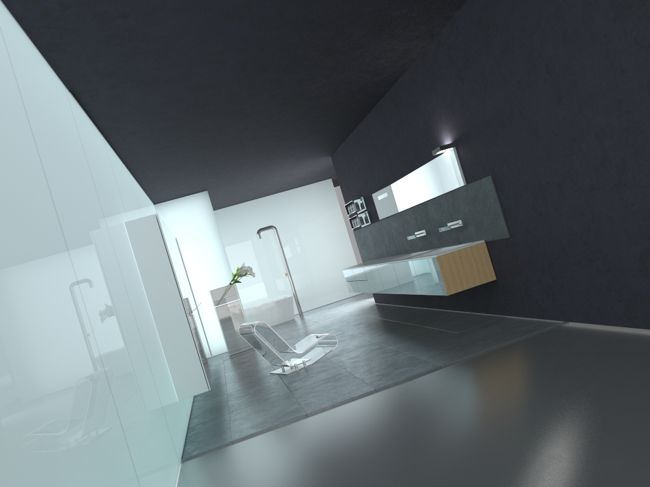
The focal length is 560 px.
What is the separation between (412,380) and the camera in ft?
19.4

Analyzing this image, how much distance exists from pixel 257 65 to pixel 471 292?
4511mm

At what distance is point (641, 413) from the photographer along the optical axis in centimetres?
354

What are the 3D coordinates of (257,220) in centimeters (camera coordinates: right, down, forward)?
(-208, -107, 1728)

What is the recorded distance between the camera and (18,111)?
3342mm

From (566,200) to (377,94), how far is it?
4.43 metres

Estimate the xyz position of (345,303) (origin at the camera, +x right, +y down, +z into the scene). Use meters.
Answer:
(0.60, 1.38, 16.26)

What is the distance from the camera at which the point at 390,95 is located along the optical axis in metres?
9.23

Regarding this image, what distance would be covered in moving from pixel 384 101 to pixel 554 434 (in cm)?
702

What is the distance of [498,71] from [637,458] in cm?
443

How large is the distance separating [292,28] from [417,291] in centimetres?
436

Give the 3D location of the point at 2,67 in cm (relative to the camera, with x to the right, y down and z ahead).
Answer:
(-188, -110, 328)

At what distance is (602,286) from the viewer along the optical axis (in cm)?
555

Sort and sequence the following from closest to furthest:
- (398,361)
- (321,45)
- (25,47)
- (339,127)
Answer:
(25,47) < (321,45) < (398,361) < (339,127)

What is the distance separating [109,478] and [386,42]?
19.0 feet

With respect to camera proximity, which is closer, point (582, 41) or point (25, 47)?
point (25, 47)

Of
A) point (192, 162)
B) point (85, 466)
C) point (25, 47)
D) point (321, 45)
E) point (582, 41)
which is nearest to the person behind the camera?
point (85, 466)

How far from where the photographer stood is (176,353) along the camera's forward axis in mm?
6689

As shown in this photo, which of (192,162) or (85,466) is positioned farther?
(192,162)

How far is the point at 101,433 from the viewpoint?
9.93ft

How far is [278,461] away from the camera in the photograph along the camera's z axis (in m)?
4.68

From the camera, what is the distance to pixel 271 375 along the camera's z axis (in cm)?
850

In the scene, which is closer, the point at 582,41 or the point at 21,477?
the point at 21,477
